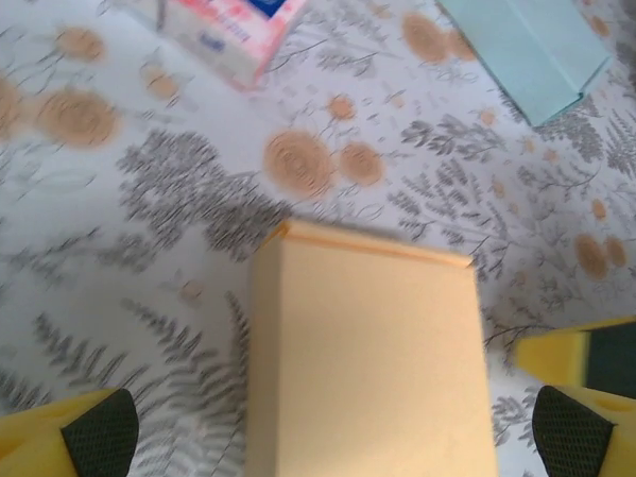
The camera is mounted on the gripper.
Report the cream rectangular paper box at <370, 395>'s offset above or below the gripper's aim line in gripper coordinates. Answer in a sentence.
In gripper coordinates, the vertical correction needed to align with the cream rectangular paper box at <370, 395> is 4.6 cm down.
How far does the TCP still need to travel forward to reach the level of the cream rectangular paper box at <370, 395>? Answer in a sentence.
The remaining forward travel before the fingers are even with the cream rectangular paper box at <370, 395> is 5.1 cm.
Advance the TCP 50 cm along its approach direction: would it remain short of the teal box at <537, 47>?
No.
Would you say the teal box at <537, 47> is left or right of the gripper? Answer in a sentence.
With the gripper as reference, the teal box at <537, 47> sits to the right.
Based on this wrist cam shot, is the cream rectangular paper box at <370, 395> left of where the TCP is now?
No.
